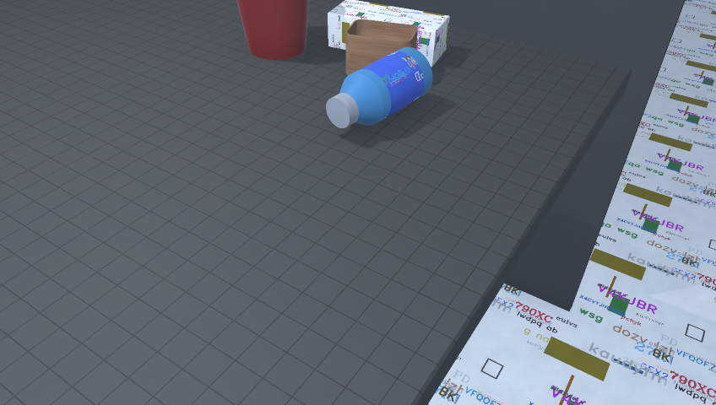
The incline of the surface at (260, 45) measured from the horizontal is 83°.
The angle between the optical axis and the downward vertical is 51°.
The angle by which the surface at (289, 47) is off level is 83°.
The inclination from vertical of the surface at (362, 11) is 90°.
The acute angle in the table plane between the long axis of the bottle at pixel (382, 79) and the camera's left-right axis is 48°.
